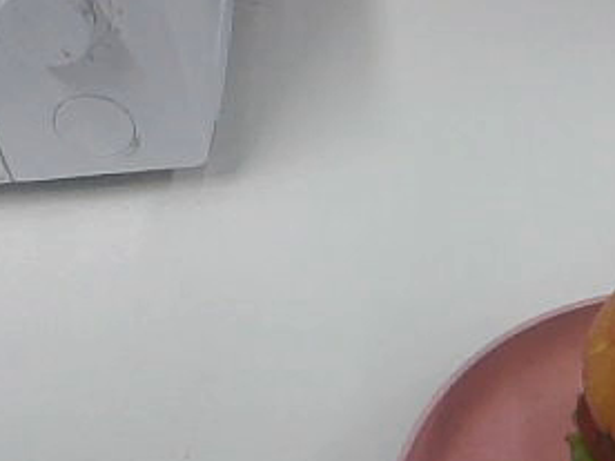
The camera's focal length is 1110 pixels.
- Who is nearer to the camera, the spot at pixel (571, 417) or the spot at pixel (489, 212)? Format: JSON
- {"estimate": "spot at pixel (571, 417)"}
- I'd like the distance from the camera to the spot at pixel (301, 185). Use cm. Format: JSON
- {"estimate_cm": 51.2}
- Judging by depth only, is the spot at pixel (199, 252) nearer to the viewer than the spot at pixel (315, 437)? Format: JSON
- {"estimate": false}
